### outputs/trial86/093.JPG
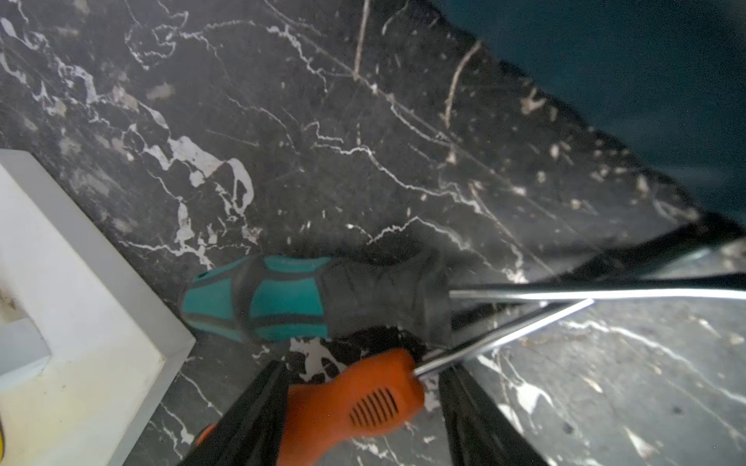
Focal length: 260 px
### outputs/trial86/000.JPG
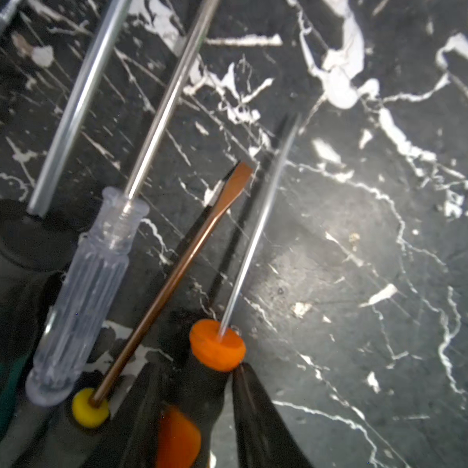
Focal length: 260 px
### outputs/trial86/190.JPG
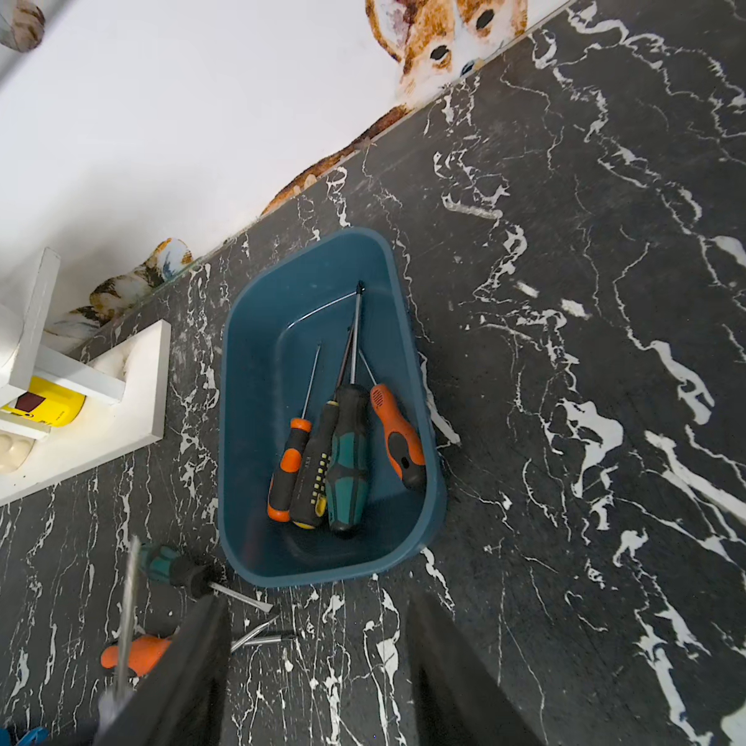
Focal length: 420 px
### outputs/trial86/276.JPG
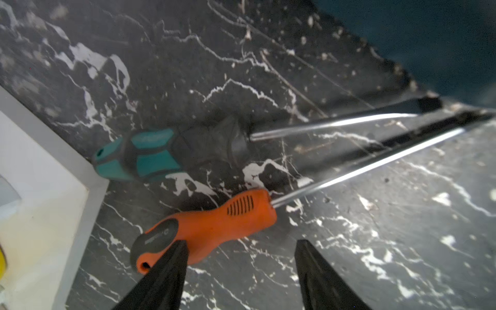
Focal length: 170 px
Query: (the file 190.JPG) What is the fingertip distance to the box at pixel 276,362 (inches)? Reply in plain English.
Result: That's about 13.1 in.
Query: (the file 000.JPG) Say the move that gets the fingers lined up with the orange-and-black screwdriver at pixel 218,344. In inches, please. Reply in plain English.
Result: Shift it 0.2 in to the right and 0.6 in up.
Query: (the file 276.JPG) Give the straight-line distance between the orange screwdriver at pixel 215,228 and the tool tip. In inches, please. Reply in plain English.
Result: I'd put it at 0.7 in.
